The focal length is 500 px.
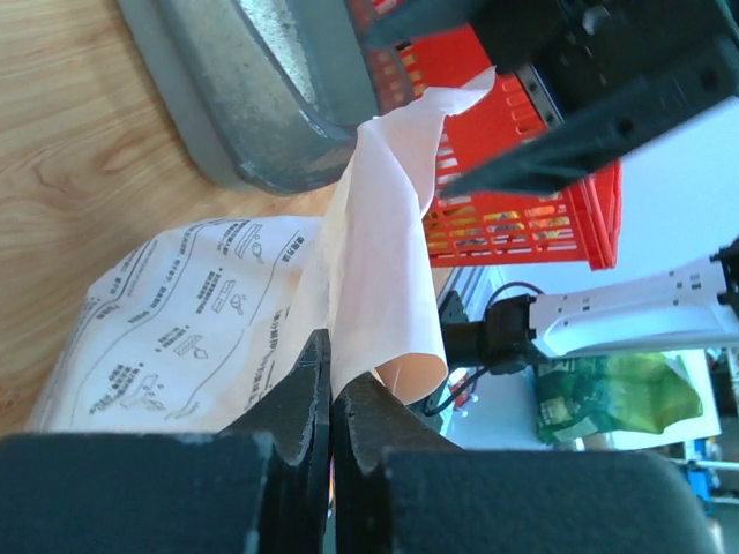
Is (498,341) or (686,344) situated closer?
(686,344)

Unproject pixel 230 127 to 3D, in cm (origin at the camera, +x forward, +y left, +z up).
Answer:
(34.9, 9.9, 10.6)

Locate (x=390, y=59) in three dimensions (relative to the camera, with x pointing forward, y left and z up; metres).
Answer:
(0.522, -0.021, 0.226)

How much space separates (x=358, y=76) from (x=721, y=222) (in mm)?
618

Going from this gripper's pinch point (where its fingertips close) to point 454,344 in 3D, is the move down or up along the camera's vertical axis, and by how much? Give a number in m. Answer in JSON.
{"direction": "down", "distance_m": 0.071}

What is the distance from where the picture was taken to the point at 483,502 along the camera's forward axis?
3.3 cm

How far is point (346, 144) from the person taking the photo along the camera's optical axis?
1.254ft

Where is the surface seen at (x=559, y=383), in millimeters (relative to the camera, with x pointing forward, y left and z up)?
(1002, -370, -210)

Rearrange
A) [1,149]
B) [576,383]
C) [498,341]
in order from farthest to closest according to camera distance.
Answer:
1. [576,383]
2. [498,341]
3. [1,149]

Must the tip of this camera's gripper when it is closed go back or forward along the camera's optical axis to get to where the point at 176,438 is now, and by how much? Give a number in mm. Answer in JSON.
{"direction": "back", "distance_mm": 115}

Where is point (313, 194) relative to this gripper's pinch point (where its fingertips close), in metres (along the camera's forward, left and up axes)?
(0.384, 0.049, 0.107)

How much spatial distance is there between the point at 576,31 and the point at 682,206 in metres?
0.682

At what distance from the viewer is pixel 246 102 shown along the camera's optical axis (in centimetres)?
34.4

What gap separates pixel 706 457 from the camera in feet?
13.610

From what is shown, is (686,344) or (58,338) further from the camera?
(686,344)

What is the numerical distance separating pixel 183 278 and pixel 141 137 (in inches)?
6.76

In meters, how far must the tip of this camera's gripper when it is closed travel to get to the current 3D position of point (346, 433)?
0.072

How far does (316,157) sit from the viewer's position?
14.87 inches

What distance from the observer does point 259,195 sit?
0.464 metres

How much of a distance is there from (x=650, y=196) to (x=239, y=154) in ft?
2.352

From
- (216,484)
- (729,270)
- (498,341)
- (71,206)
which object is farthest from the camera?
(498,341)

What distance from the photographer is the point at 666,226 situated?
83.3 centimetres

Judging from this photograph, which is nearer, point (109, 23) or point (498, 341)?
point (109, 23)

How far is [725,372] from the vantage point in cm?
427.1

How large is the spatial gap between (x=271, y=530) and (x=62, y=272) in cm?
32.7

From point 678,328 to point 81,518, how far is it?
0.572 metres

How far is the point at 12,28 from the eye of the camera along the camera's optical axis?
299 millimetres
